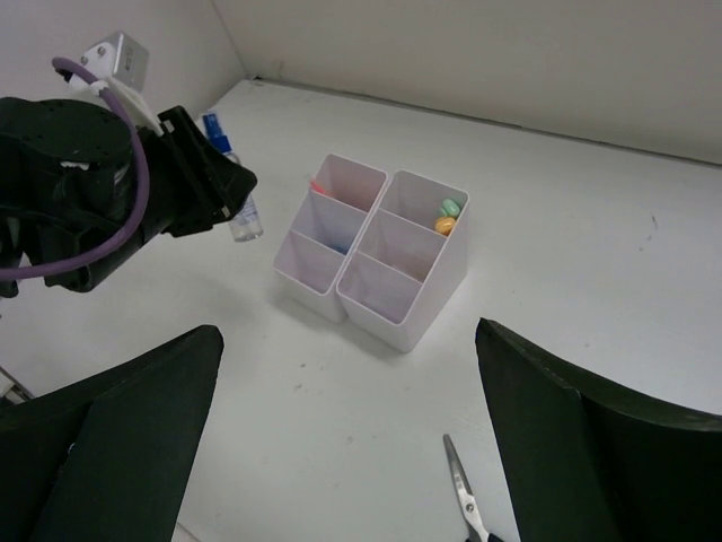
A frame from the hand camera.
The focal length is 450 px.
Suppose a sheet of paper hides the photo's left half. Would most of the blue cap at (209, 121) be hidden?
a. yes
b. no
a
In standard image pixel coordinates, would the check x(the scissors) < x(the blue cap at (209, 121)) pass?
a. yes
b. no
b
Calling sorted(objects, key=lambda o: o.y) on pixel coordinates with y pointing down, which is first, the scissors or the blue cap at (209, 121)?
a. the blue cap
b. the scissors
a
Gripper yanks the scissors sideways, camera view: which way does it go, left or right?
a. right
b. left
b
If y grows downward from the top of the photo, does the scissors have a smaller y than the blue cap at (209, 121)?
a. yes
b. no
b
